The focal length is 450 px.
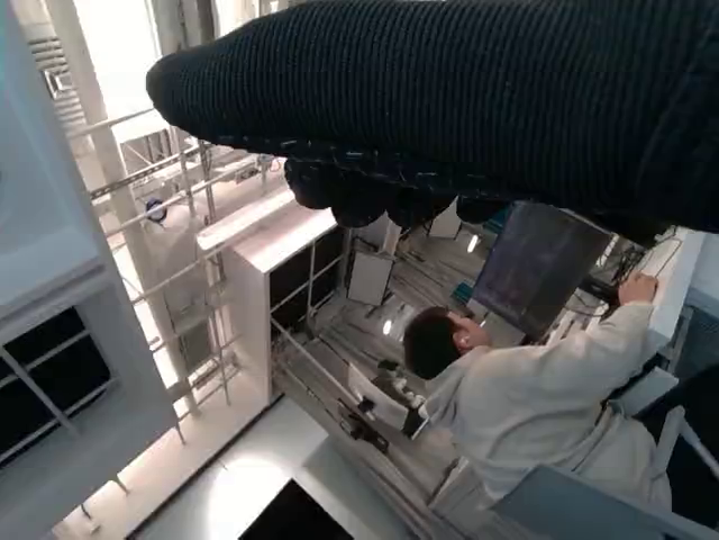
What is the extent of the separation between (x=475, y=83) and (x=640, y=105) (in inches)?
0.78

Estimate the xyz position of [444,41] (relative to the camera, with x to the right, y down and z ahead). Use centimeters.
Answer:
(1.2, -3.1, 6.1)

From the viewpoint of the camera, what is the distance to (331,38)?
0.223 feet

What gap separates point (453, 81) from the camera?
0.203ft

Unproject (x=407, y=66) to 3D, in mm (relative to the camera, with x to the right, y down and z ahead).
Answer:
(7, -28, 64)

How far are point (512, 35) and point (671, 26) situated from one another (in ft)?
0.06

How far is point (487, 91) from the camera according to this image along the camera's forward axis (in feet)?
0.20

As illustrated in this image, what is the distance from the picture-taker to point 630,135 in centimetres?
5.4

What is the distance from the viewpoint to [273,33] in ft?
0.24

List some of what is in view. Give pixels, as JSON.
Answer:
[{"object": "person", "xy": [528, 384]}]

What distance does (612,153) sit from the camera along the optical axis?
0.06 meters

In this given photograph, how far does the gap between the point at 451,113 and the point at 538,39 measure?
0.01m

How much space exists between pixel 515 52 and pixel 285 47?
0.04m

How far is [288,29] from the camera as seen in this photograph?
72 mm

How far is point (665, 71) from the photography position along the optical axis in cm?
5.0
